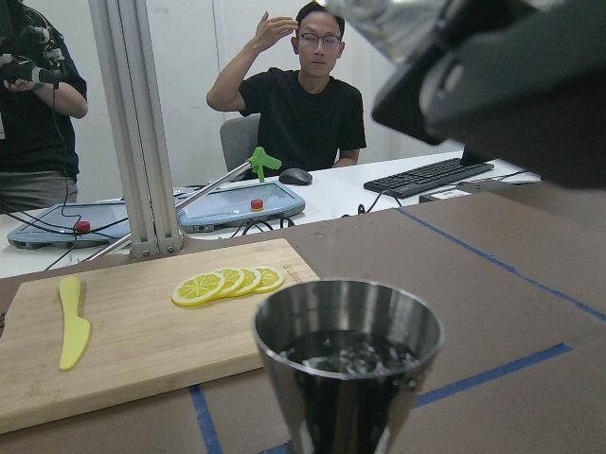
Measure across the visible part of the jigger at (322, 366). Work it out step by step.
Real span: about 4.0 cm
Edge pixels: (264, 366), (429, 366)
Apparent span = 429 - 264 = 165 px
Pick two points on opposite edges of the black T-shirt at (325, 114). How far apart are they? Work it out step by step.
Real span: about 41.4 cm
Edge pixels: (259, 123), (361, 110)
Apparent span = sqrt((361 - 259)^2 + (123 - 110)^2) = 103 px
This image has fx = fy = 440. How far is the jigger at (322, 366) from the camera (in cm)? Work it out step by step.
Distance = focal length * real span / apparent span = 440 * 4.0 / 165 = 10.7 cm
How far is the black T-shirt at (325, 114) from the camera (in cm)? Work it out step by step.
Distance = focal length * real span / apparent span = 440 * 41.4 / 103 = 176.9 cm
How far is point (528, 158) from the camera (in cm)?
7.0
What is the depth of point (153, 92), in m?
0.540
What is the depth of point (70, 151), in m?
1.485
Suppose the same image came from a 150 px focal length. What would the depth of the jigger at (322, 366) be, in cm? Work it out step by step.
Distance = focal length * real span / apparent span = 150 * 4.0 / 165 = 3.6 cm
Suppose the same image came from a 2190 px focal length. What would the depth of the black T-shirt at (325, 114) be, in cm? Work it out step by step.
Distance = focal length * real span / apparent span = 2190 * 41.4 / 103 = 880.3 cm
